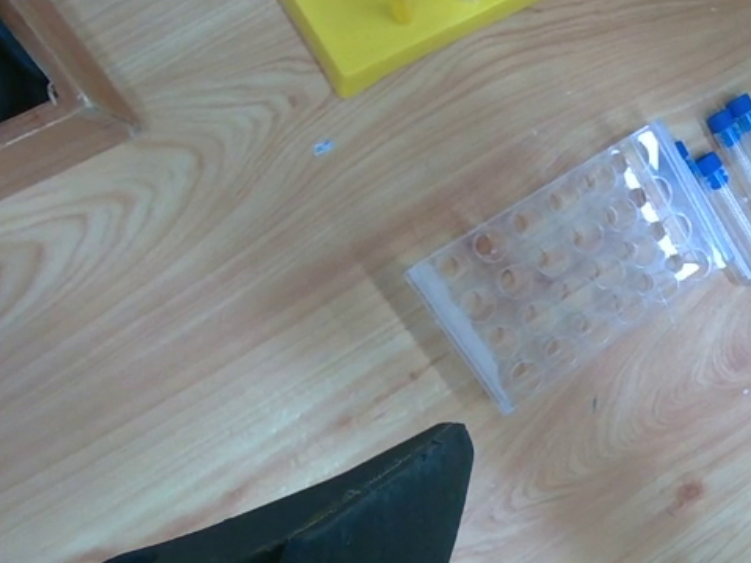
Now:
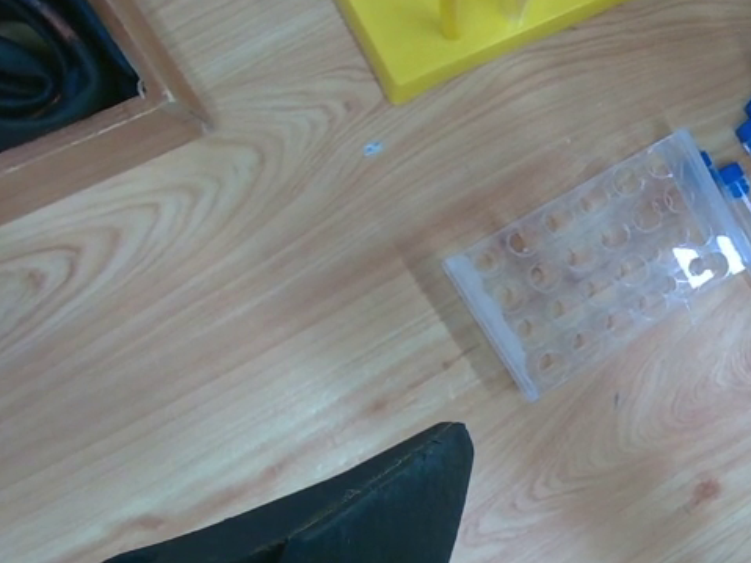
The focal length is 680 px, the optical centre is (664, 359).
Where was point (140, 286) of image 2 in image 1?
[72, 305]
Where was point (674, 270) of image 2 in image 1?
[651, 268]
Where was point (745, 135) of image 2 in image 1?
[717, 126]
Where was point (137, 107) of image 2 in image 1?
[48, 114]
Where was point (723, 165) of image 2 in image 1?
[700, 155]
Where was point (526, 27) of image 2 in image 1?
[485, 11]
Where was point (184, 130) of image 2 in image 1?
[107, 135]
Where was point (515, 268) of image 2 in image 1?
[483, 272]
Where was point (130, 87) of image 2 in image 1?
[40, 90]
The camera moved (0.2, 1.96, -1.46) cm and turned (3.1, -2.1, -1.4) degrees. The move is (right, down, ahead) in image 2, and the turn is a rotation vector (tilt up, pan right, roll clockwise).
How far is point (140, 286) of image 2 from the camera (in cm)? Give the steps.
In image 1: (72, 305)
Lens distortion: too large to triangulate
Depth ≈ 29.4 cm
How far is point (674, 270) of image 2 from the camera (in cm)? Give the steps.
In image 1: (651, 268)
Lens distortion: small
Without the rotation = (651, 268) rotated by (-3.1, 2.1, 1.4) degrees = (678, 305)
Shift in y = 305 - 270 = 35 px
Pixels from centre = 305 - 359 = -54 px
Depth = (focal length · move down - pixels from centre · move ahead) / shift = (680 · 1.96 - (-54) · (-1.46)) / 35 = (1332.8 - 78.84) / 35 = 1253.96 / 35 = 35.8 cm
